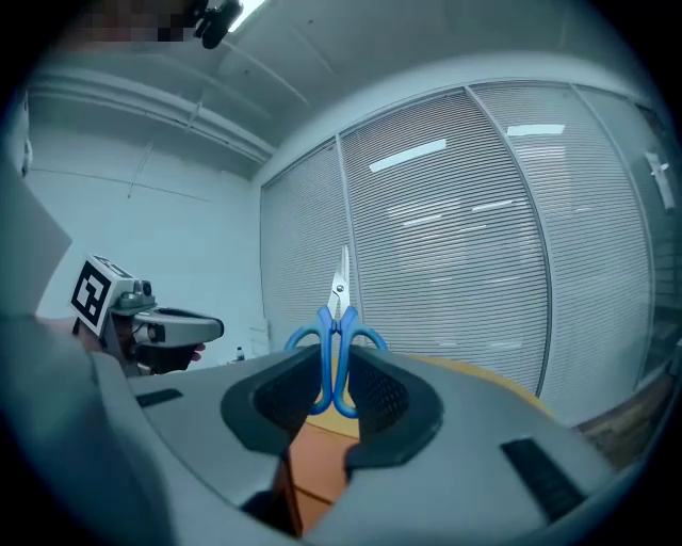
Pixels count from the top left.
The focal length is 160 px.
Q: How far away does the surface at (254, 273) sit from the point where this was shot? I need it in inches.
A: 68.1 in
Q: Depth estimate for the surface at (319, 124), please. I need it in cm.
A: 133.1 cm
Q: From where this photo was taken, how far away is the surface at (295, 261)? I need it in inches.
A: 54.5 in
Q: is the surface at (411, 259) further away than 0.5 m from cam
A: Yes
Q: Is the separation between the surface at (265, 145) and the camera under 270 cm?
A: Yes
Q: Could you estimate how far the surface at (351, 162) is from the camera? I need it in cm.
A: 111.2 cm
